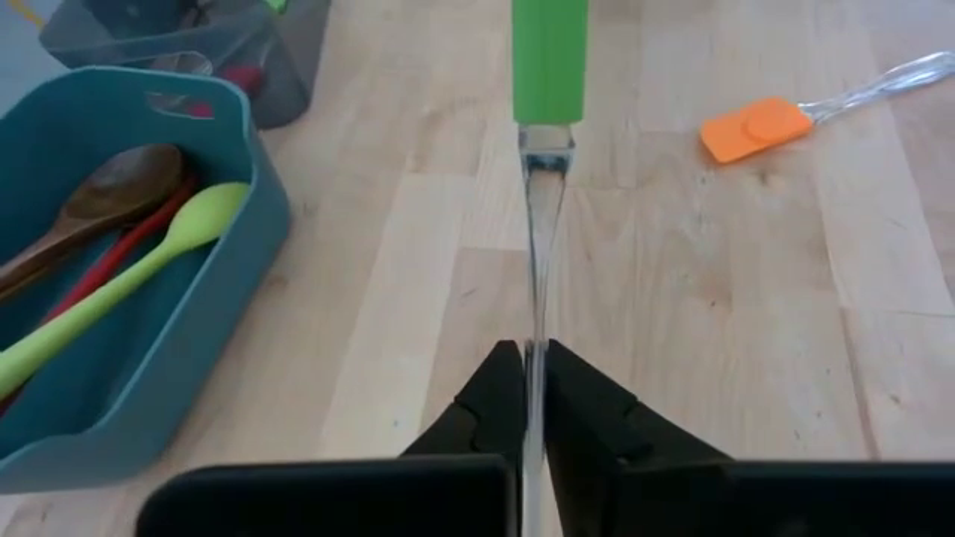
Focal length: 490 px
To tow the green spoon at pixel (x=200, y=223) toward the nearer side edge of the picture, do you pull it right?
no
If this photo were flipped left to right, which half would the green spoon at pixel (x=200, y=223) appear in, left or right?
right
